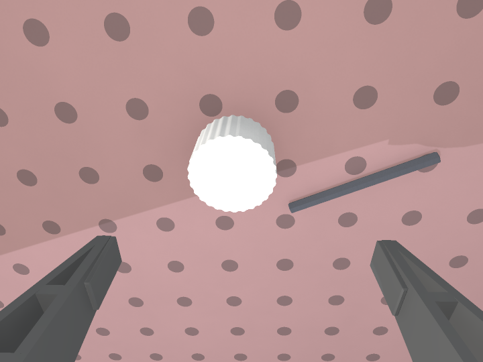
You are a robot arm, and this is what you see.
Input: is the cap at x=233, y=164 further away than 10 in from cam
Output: No.
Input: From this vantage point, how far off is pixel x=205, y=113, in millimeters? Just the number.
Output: 158
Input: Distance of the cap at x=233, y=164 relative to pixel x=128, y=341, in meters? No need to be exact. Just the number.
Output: 0.21
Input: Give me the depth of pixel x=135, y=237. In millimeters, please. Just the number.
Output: 204
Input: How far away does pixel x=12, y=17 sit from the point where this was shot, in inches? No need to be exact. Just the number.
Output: 5
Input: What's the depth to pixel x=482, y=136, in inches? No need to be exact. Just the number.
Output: 6
